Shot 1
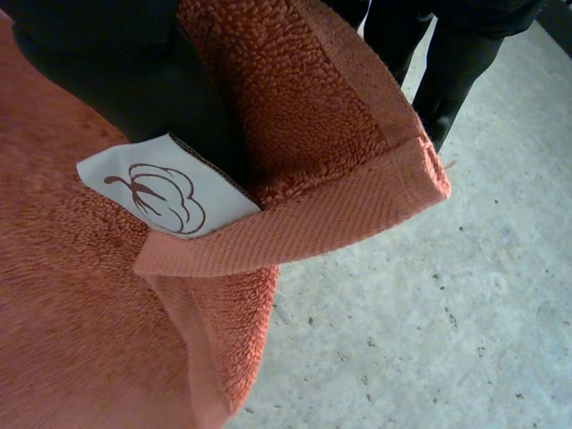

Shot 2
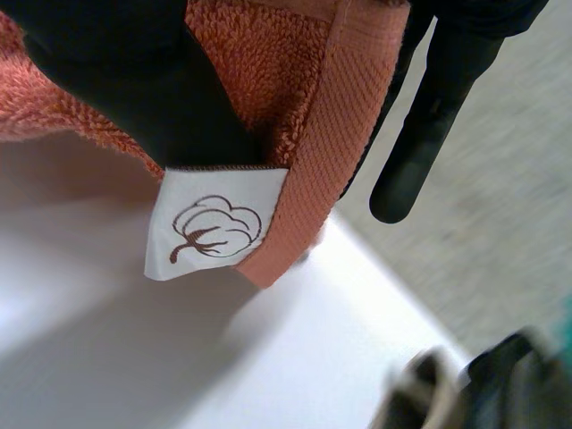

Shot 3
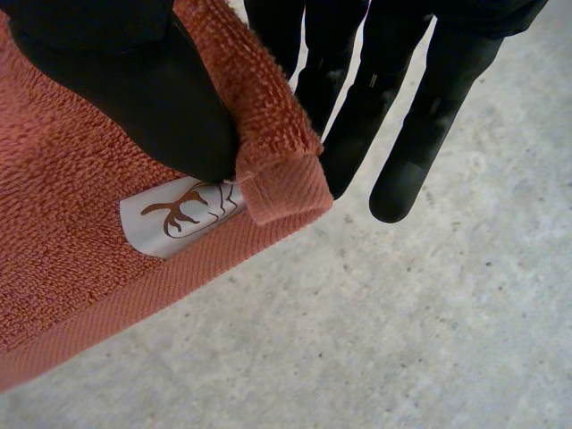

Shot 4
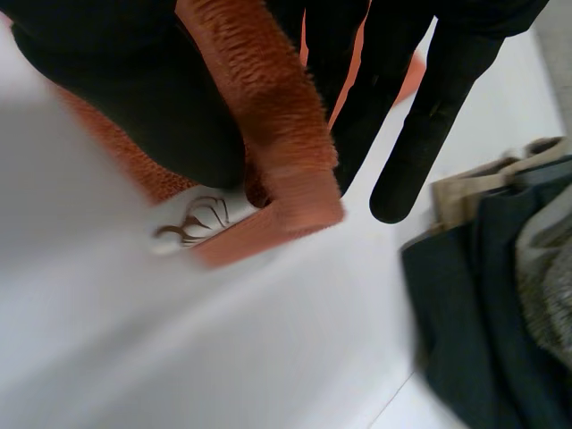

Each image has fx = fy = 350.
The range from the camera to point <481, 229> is 0.264 m.
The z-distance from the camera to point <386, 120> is 0.279 m.
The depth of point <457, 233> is 0.273 m.
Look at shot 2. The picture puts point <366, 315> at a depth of 0.428 m.
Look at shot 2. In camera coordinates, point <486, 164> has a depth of 0.489 m.
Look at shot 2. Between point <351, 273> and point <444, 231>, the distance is 0.157 m.
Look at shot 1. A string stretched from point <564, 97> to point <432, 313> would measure 0.812 m.
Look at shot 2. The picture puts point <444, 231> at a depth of 0.523 m.
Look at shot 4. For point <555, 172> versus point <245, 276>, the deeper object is point <555, 172>.
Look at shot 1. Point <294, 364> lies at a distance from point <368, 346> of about 0.129 m.
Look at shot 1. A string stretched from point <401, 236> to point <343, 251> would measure 0.128 m.
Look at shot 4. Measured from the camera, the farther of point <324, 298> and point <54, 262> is point <324, 298>.
